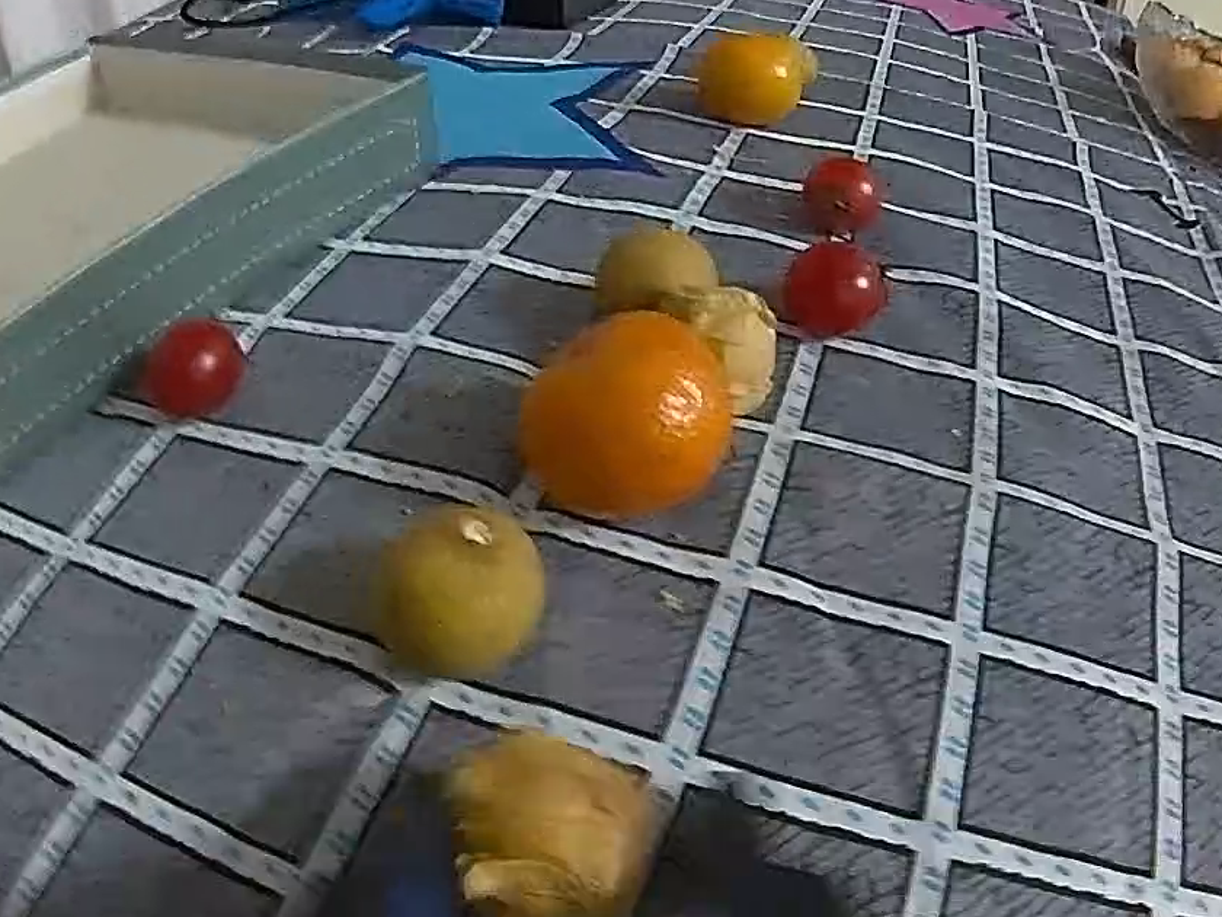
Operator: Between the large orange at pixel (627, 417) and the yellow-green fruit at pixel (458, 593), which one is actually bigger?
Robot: the large orange
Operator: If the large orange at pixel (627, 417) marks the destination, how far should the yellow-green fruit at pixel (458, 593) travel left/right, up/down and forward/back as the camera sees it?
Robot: 2.5 centimetres right, then 2.8 centimetres up, then 1.5 centimetres forward
